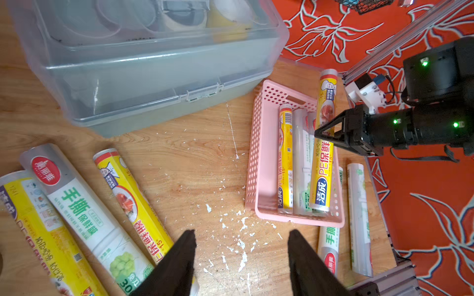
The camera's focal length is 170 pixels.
Operator: Is the gripper currently to the right of the pink basket located at column 260, row 142, so that it must move left? Return JSON.
Robot: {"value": false}
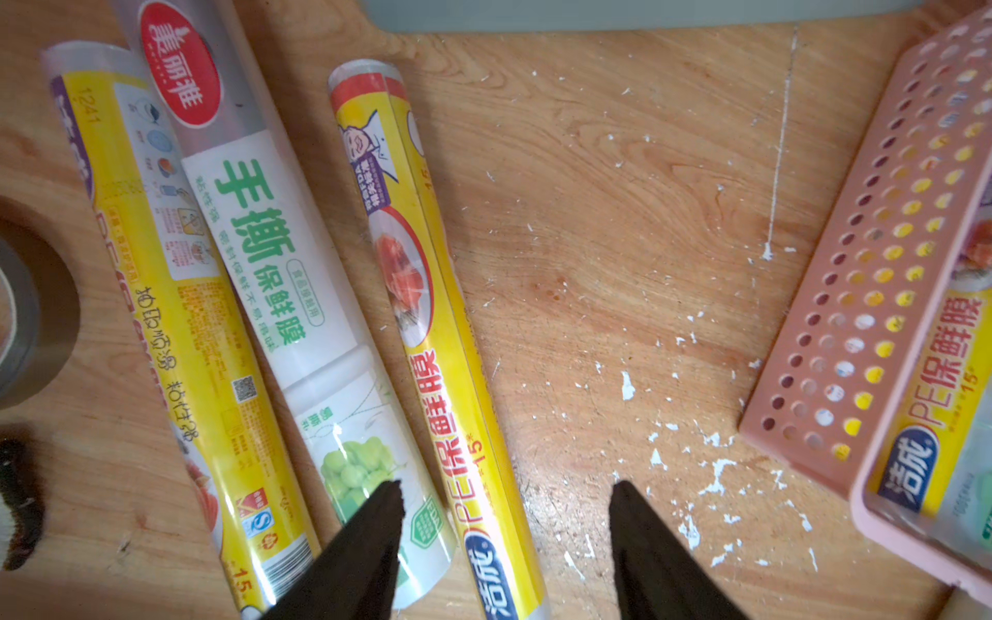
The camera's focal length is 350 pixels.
Operator: Is the gripper currently to the right of the pink basket located at column 842, row 360, so that it must move left? Return JSON.
Robot: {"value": false}
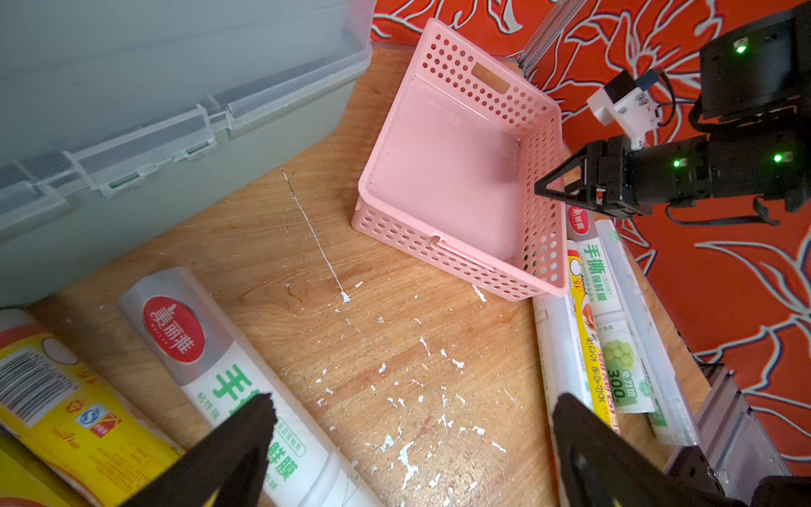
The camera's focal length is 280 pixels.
Operator: Is the gripper currently to the right of the pink basket located at column 469, row 140, so that it must move left? Return JSON.
Robot: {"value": false}
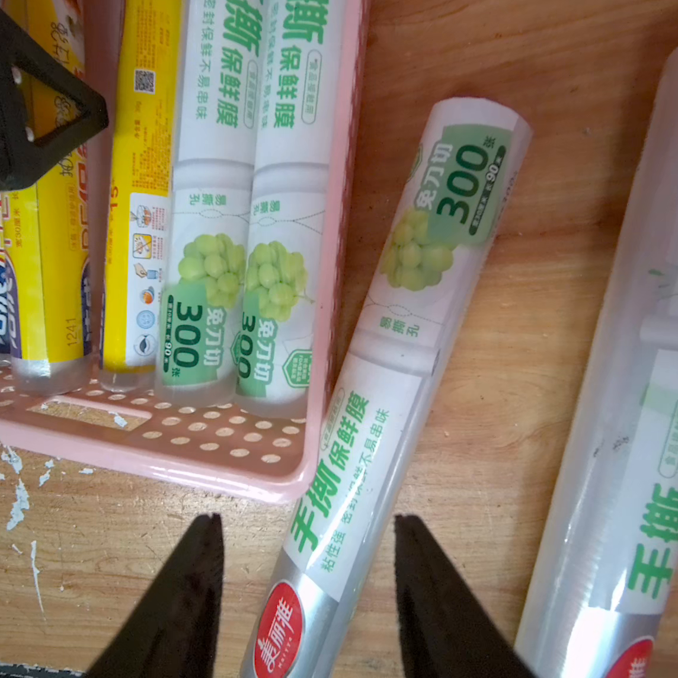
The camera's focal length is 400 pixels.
Operator: Is the gripper currently to the right of the pink basket located at column 219, row 449, so that it must move left? Return JSON.
Robot: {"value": true}
